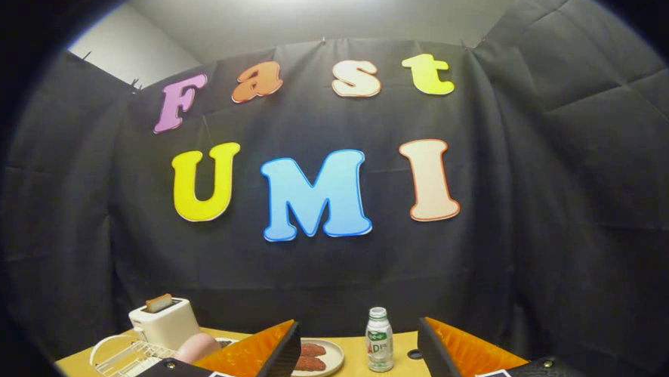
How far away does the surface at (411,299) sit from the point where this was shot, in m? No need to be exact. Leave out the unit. 0.67
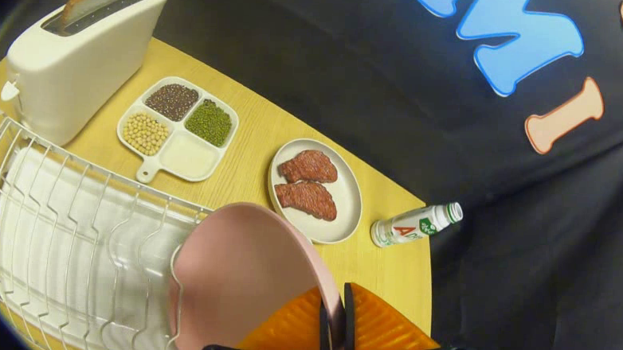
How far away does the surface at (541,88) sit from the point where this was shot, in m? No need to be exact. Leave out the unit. 0.39
